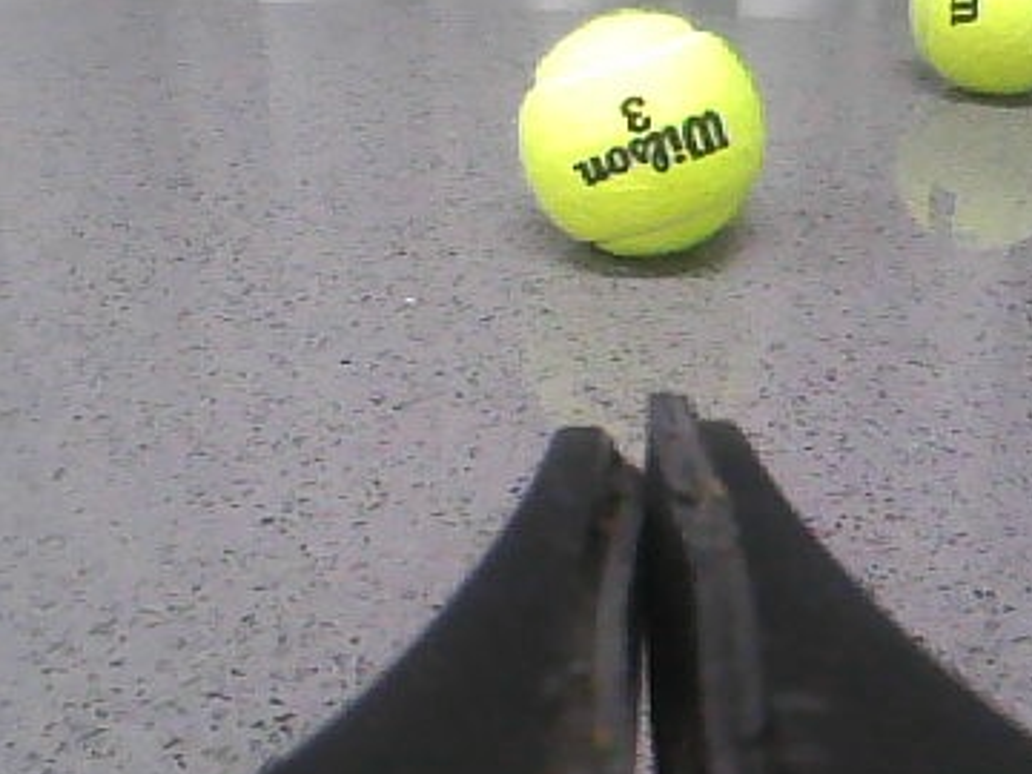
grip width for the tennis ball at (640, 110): 6.6 centimetres
